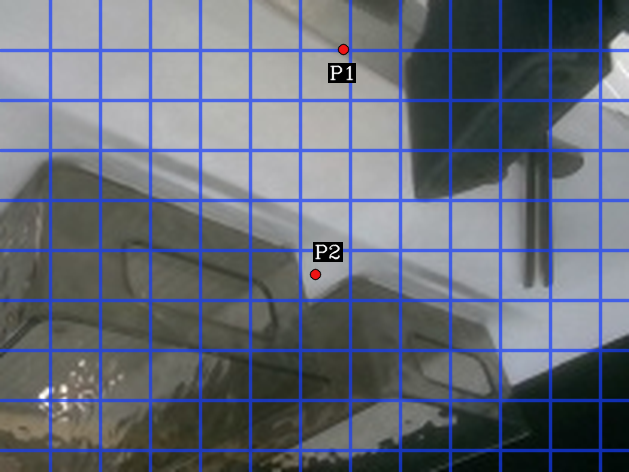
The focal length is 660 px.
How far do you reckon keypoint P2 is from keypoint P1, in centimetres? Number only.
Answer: 16.3
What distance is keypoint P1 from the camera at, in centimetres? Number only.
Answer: 25.3
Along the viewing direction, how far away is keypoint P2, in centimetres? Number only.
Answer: 38.6
